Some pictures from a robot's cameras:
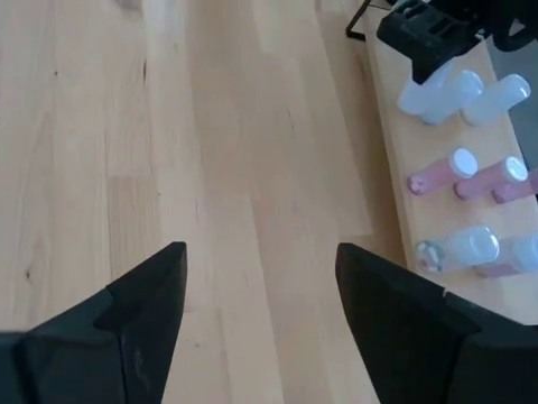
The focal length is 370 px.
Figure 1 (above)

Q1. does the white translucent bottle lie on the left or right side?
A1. Right

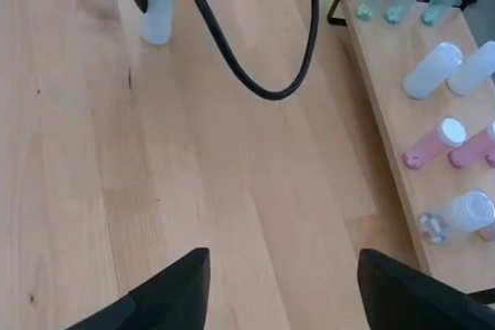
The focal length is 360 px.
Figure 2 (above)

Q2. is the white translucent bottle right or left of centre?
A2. Right

